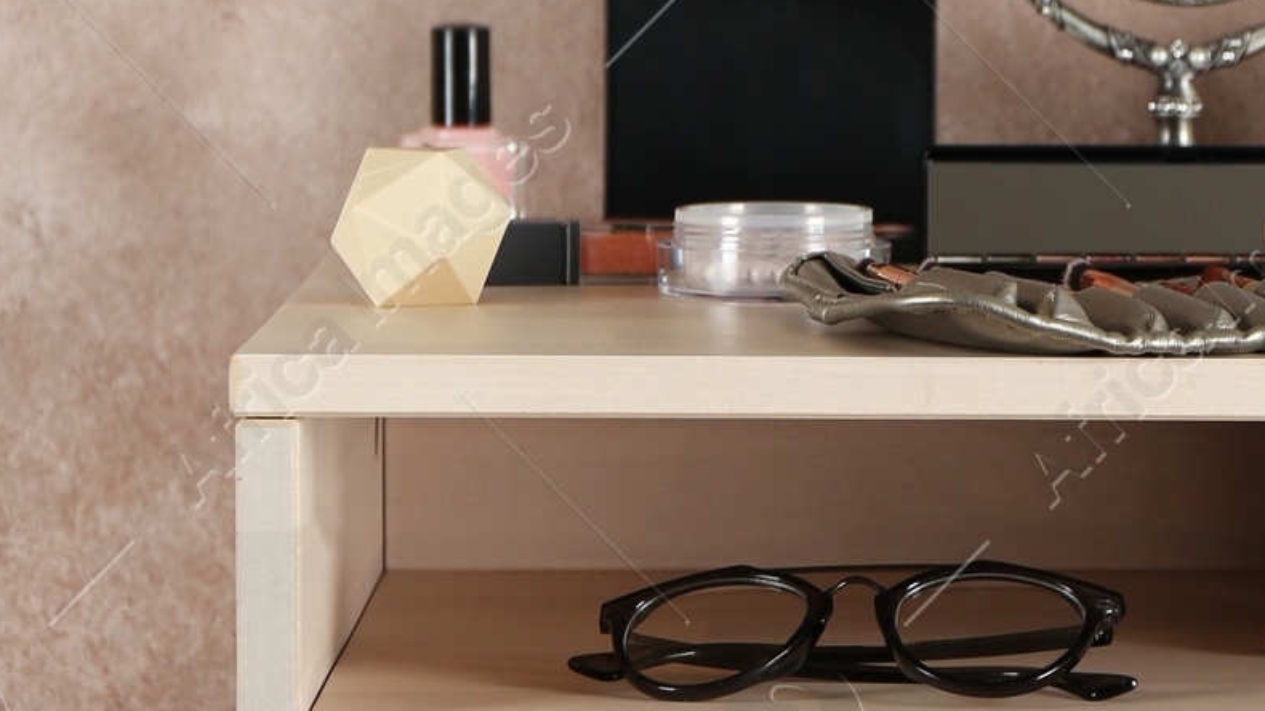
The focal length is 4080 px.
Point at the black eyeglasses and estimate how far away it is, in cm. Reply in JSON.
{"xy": [910, 622], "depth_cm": 110.3}
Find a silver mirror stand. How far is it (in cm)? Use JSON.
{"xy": [1113, 34], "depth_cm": 119.5}
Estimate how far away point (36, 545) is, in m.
1.26
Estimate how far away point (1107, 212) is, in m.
1.10
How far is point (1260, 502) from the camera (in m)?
1.21
